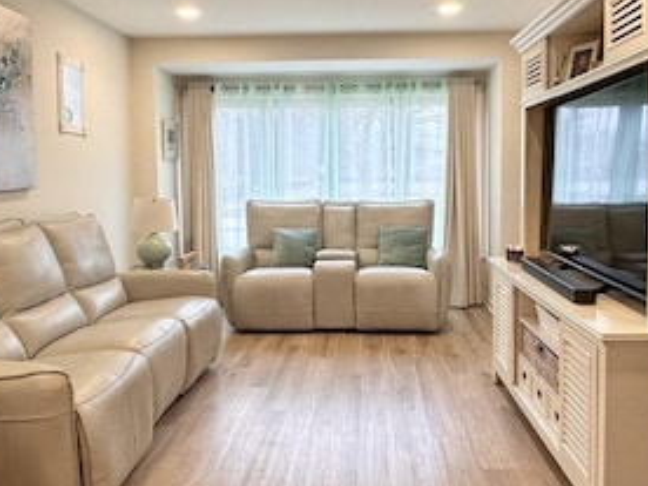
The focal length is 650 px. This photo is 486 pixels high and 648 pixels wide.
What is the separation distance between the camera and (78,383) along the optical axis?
8.08 feet

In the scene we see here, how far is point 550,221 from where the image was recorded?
11.4 ft

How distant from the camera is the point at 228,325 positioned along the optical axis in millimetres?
5303

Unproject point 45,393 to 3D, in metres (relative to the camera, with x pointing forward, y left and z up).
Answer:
(2.21, 0.92, -0.49)

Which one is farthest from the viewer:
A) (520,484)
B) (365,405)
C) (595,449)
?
(365,405)

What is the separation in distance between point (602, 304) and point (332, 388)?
5.80ft

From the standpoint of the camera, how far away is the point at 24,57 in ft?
12.1

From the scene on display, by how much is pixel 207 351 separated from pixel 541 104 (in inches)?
92.0

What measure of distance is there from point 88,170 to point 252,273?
56.5 inches

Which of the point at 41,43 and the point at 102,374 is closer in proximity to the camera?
the point at 102,374

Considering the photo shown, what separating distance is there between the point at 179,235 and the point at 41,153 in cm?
213

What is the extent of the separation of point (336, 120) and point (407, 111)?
2.13 ft

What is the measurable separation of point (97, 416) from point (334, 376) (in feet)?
6.18

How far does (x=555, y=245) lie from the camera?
335cm

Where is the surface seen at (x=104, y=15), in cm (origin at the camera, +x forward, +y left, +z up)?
(459, 156, 163)

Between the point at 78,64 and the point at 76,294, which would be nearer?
the point at 76,294

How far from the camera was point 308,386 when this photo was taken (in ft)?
12.7

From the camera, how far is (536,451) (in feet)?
9.56

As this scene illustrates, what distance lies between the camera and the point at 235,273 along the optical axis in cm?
520

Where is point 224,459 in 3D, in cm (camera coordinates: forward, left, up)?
(292, 43, -94)

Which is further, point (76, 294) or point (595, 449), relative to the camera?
point (76, 294)

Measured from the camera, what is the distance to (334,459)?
2.89 metres

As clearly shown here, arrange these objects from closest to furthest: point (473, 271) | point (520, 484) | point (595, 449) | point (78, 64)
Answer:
point (595, 449), point (520, 484), point (78, 64), point (473, 271)
